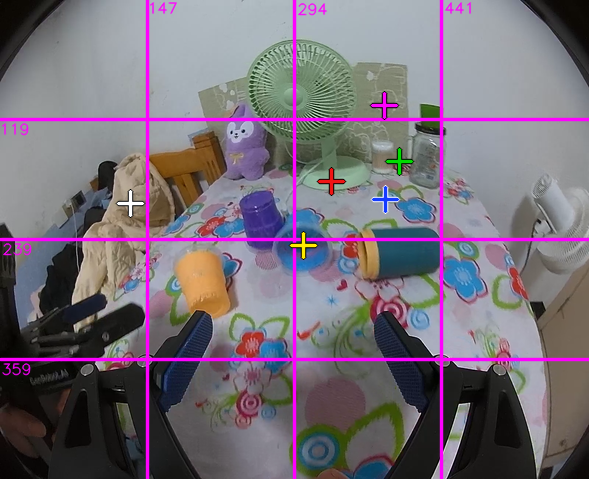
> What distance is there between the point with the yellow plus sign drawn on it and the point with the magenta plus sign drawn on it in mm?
436
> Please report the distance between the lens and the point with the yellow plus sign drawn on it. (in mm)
352
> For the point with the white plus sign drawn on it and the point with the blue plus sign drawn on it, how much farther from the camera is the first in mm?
195
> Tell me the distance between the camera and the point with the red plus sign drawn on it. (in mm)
478
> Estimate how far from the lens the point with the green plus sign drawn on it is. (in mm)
540
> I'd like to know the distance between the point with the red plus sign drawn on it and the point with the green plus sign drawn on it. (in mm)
238
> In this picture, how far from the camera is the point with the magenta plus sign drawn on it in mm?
455
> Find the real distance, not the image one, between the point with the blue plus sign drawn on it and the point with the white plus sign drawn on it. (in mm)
766
